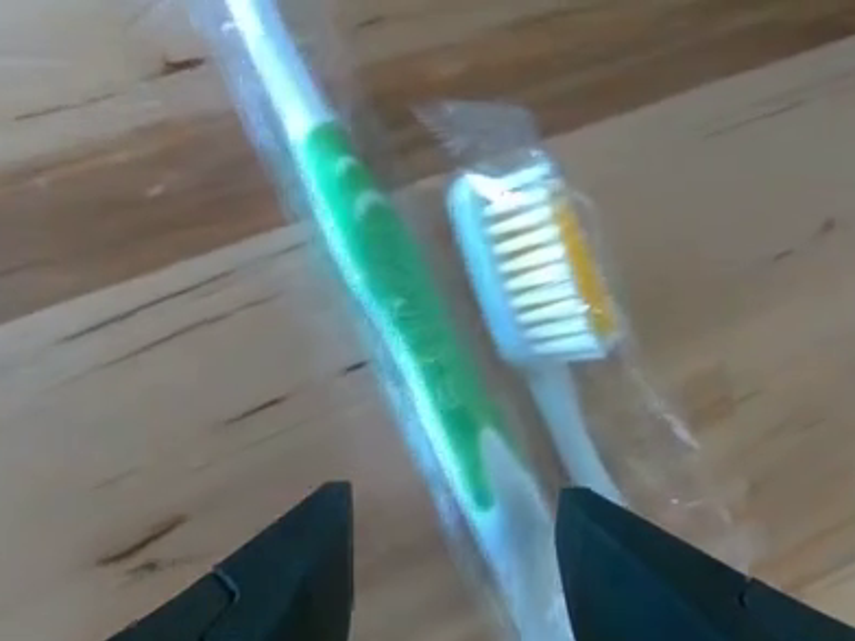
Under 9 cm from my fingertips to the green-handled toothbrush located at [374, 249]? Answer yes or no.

yes

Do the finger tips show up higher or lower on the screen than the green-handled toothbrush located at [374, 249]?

lower

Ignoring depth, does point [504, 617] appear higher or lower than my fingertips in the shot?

lower

